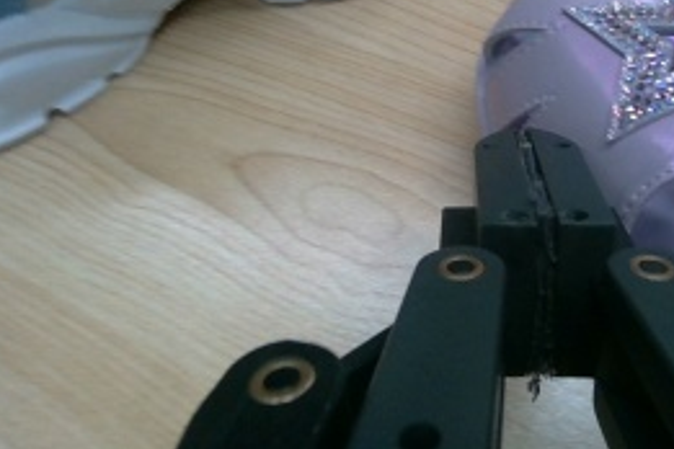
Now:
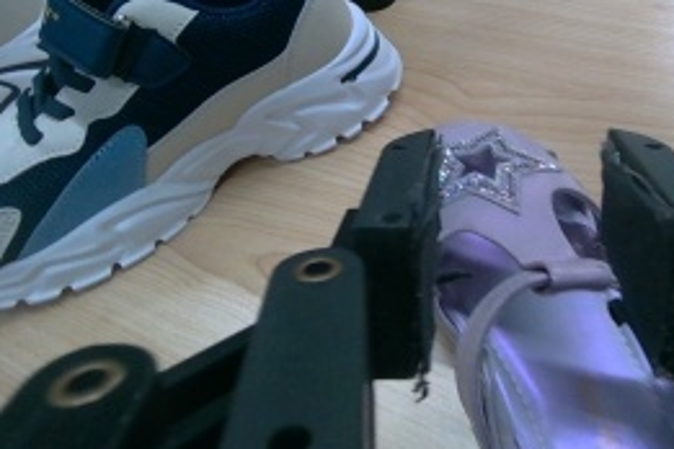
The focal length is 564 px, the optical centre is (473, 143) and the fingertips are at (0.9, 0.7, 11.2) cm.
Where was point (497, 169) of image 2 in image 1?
out of view
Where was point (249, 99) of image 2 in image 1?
out of view
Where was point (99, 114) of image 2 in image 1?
out of view
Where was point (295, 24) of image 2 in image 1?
out of view
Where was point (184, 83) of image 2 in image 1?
out of view
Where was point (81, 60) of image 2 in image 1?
out of view
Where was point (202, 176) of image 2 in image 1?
[135, 9]
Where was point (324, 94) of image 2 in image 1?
out of view
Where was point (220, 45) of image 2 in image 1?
out of view
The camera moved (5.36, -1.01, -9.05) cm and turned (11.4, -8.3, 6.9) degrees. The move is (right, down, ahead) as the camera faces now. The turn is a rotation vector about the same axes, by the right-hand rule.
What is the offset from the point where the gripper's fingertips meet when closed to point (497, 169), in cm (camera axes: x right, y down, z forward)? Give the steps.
Match in image 1: out of view, so can't triangulate
Depth by eye: about 18.5 cm
Right of the camera = (x - centre x) * depth / focal length = (497 - 473) * 18.5 / 564 = 0.8 cm
Down from the camera = (y - centre y) * depth / focal length = (169 - 143) * 18.5 / 564 = 0.9 cm
From the fingertips = (right, down, depth) - fingertips = (0.8, 0.9, 18.5) - (0.9, 0.7, 11.2) = (-0.1, 0.2, 7.3) cm
Between the fingers? no
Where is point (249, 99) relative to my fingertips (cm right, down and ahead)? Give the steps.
Match in image 1: out of view, so can't triangulate
Depth by eye: about 24.1 cm
Right of the camera = (x - centre x) * depth / focal length = (249 - 473) * 24.1 / 564 = -9.6 cm
Down from the camera = (y - centre y) * depth / focal length = (99 - 143) * 24.1 / 564 = -1.9 cm
From the fingertips = (right, down, depth) - fingertips = (-9.6, -1.9, 24.1) - (0.9, 0.7, 11.2) = (-10.5, -2.6, 12.9) cm
Between the fingers? no
